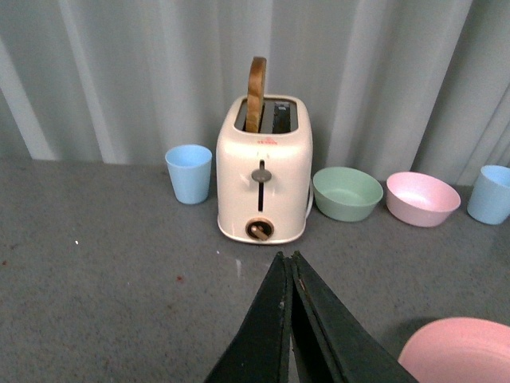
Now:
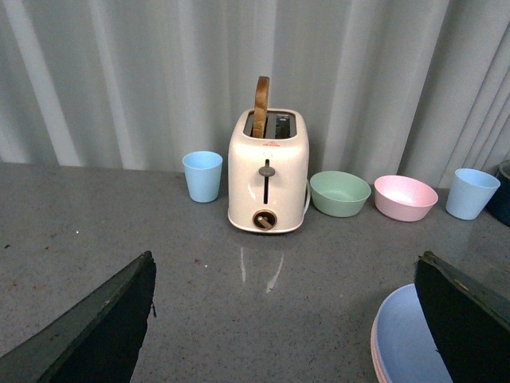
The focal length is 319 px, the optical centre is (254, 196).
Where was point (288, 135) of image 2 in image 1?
[288, 128]
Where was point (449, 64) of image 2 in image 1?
[480, 41]
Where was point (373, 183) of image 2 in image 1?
[385, 181]
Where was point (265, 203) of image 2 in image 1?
[260, 211]
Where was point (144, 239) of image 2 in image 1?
[120, 251]
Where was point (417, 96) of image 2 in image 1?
[440, 80]
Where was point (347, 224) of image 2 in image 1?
[355, 231]
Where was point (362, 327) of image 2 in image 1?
hidden
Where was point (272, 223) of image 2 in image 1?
[268, 234]
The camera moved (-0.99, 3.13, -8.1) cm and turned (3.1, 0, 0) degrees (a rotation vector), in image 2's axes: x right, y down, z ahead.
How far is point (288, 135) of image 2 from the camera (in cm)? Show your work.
Match in image 1: (288, 128)
Lens distortion: small
With the camera's turn undone = (288, 128) rotated by (-3.1, 0, 0) degrees = (288, 146)
Parallax in y = 146 − 135 = 11 px
Pixels from centre = 146 − 196 = -50 px
Depth = (focal length × move down − pixels from centre × move ahead) ÷ parallax = (319 × 3.13 − (-50) × (-8.1)) ÷ 11 = (998.47 − 405) ÷ 11 = 593.47 ÷ 11 = 54.0 cm
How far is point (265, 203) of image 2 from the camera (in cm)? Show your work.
Match in image 1: (260, 211)
Lens distortion: small
With the camera's turn undone = (260, 211) rotated by (-3.1, 0, 0) degrees = (260, 228)
Parallax in y = 228 − 203 = 25 px
Pixels from centre = 228 − 196 = 32 px
Depth = (focal length × move down − pixels from centre × move ahead) ÷ parallax = (319 × 3.13 − 32 × (-8.1)) ÷ 25 = (998.47 − (-259.2)) ÷ 25 = 1257.67 ÷ 25 = 50.3 cm
